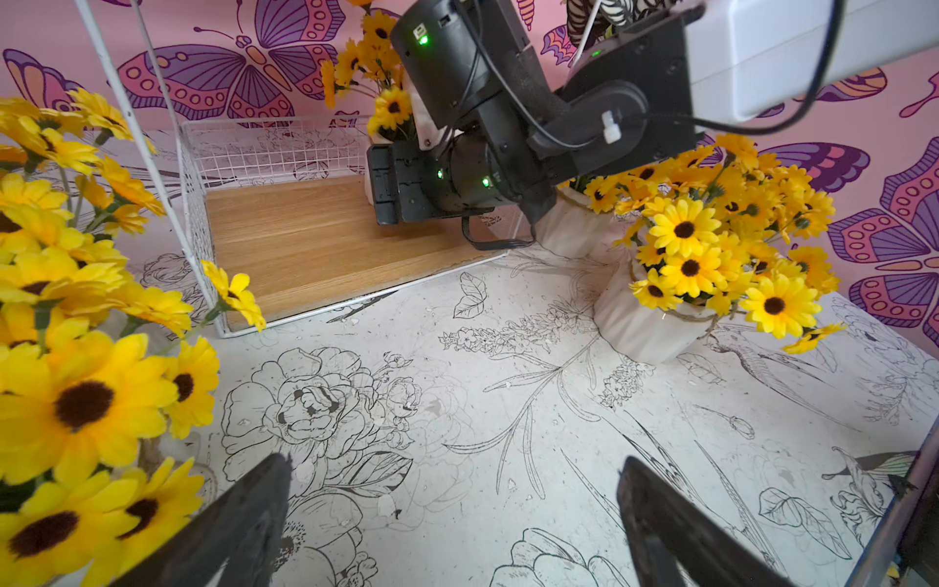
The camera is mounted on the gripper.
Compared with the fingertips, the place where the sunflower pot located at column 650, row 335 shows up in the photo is higher.
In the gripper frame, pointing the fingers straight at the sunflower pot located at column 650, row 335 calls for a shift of 18 centimeters right and 8 centimeters down.
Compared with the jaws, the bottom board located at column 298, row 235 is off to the left.
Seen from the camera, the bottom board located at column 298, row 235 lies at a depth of 34 centimeters.
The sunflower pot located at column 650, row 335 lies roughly 27 centimeters from the fingertips.
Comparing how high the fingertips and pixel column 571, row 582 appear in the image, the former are higher.
